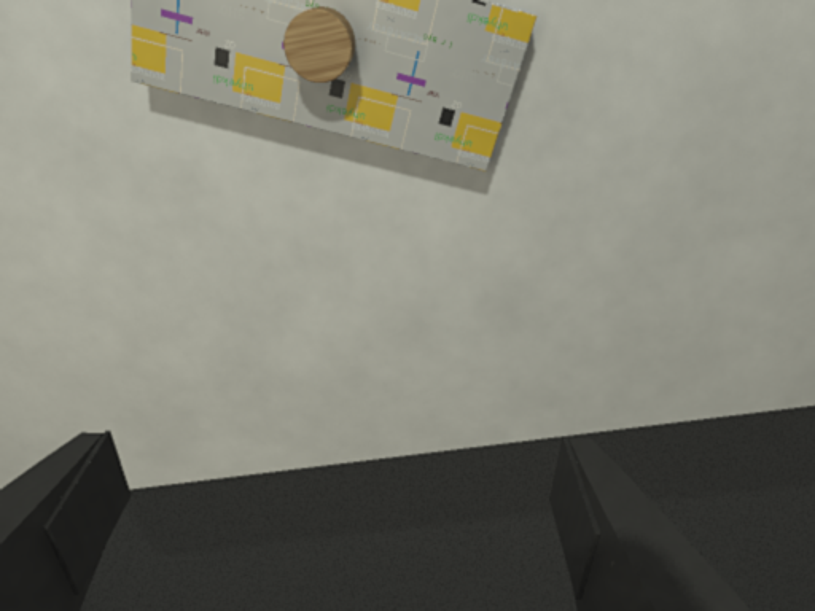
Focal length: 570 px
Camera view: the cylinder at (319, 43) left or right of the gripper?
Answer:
left
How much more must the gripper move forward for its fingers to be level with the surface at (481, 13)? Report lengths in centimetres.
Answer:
~31.6 cm
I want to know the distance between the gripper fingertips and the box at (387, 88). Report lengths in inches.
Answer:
~12.4 in
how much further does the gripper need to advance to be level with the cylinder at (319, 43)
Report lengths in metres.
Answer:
~0.286 m
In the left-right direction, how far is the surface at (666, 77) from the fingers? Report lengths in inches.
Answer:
right: 7.4 in
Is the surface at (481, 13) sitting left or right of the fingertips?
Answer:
right
